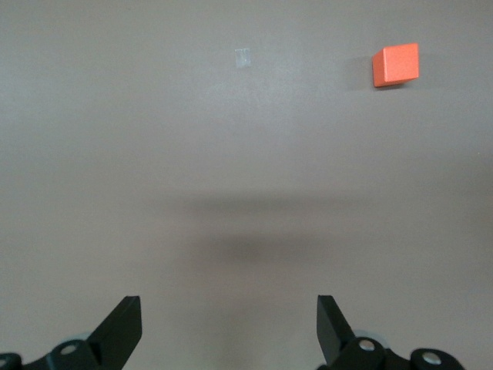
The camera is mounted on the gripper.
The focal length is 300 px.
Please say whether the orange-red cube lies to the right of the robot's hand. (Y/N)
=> Y
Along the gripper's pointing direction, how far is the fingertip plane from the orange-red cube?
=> 11.8 in
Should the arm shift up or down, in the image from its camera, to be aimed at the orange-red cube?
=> up
